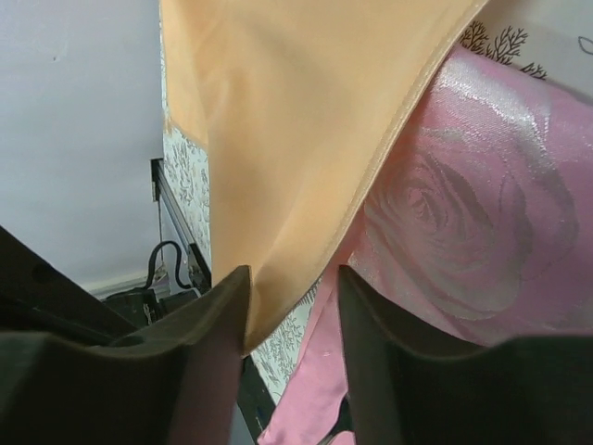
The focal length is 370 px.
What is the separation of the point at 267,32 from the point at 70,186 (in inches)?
21.09

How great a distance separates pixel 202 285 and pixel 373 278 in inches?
14.22

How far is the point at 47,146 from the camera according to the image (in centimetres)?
54.8

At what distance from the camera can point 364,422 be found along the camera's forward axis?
0.084m

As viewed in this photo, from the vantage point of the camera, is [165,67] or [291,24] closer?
[291,24]

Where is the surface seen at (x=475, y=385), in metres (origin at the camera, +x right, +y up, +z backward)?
(0.019, -0.017, -0.039)

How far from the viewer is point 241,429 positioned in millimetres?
469

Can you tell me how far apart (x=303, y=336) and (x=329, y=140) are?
0.147 metres

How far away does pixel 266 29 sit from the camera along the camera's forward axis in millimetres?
217

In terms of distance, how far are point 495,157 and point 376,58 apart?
0.065 meters

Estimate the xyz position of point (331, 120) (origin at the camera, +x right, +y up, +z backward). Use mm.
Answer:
(15, 47, -161)

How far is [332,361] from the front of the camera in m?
0.222

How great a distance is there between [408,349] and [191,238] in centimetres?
49.5

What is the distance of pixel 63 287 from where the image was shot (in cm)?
13.6

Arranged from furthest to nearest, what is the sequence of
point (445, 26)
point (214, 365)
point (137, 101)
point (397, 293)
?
point (137, 101) > point (397, 293) > point (445, 26) > point (214, 365)

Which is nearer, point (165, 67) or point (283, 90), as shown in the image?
point (283, 90)

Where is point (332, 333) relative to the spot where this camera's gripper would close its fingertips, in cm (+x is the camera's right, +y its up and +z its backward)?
(2.2, -4.3, -6.4)

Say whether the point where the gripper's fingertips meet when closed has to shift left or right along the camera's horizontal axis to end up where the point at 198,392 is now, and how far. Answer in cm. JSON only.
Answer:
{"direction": "left", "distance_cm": 1.7}

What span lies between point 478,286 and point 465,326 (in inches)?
0.86

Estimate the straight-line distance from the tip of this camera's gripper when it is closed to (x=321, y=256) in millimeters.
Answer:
22

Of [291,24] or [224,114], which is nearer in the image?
[291,24]

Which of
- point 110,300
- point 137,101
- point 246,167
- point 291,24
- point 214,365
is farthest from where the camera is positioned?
point 137,101

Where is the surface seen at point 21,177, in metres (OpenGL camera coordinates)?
(-0.427, 0.076, -0.559)

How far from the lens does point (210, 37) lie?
29.1 cm

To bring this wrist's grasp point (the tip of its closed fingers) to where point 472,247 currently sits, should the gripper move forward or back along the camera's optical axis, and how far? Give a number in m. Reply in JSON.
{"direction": "back", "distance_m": 0.034}

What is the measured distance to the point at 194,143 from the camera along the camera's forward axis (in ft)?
1.410

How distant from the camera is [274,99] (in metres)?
0.207
